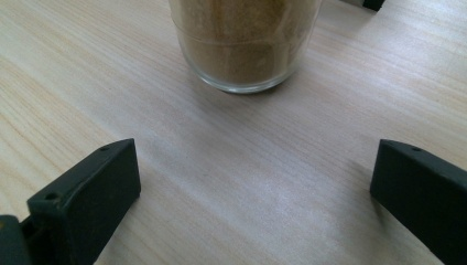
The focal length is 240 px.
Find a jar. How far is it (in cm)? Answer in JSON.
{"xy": [246, 44], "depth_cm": 10.8}
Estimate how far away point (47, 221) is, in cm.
5.7
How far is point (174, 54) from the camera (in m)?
0.169
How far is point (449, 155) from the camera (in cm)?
13.4
